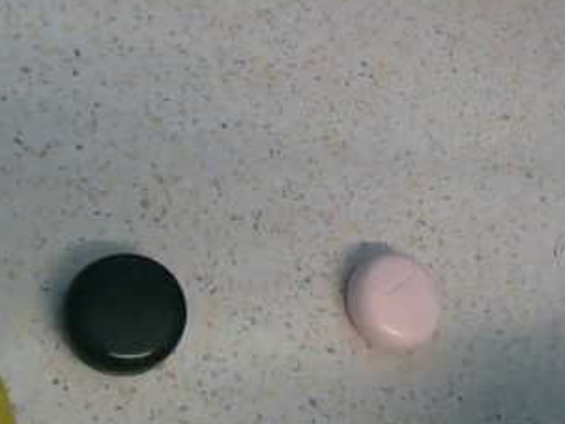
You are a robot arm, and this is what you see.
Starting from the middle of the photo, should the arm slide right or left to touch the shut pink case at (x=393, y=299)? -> Right.
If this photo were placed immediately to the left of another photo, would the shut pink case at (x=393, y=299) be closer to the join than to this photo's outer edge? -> Yes.
